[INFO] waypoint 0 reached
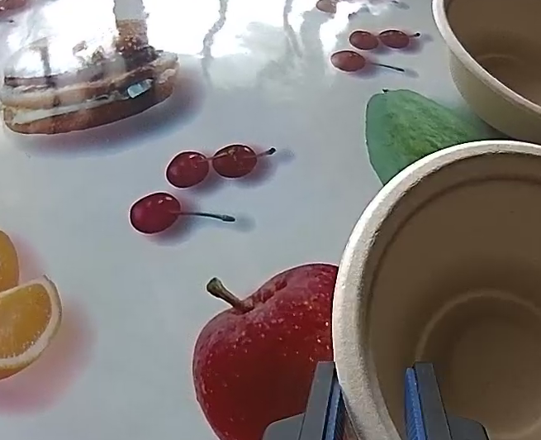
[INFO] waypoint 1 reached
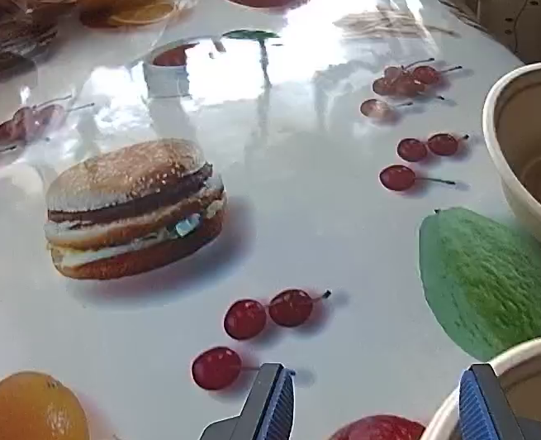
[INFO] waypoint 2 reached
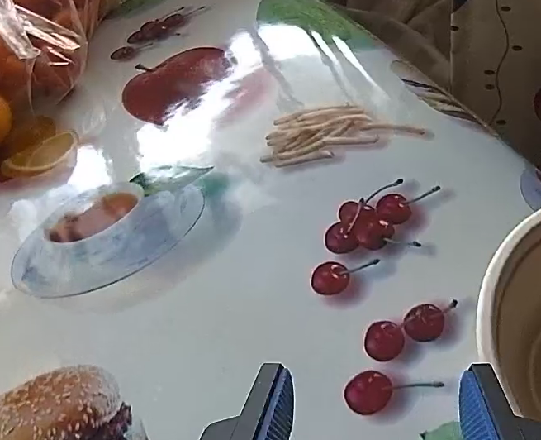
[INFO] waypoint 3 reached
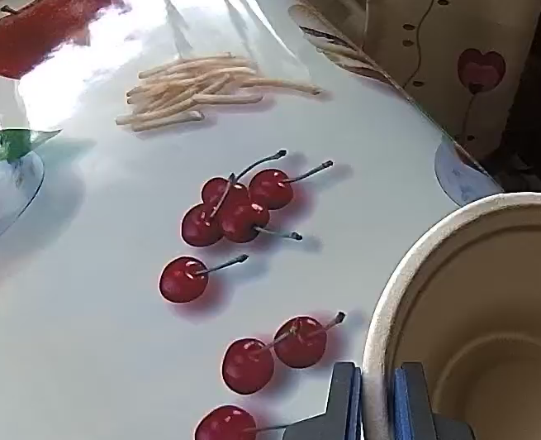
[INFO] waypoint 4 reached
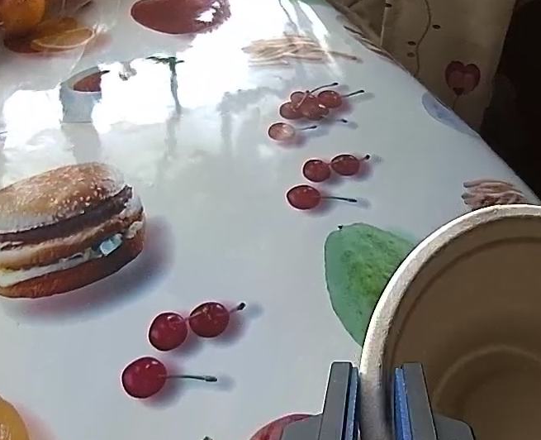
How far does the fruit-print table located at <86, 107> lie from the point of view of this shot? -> 32.0 centimetres
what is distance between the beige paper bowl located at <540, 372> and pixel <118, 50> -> 35.5 centimetres
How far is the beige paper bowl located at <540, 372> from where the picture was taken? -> 16.1 centimetres
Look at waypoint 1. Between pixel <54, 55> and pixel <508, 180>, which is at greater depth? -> pixel <54, 55>
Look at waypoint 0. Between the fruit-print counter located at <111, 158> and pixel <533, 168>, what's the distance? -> 16.9 centimetres
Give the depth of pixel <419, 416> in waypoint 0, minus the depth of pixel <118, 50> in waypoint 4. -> -27.4 centimetres
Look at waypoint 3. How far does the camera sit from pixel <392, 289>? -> 12.9 centimetres
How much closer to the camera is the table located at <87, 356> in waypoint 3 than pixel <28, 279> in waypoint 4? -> 6.9 centimetres
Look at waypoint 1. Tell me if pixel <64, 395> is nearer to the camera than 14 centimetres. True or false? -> false
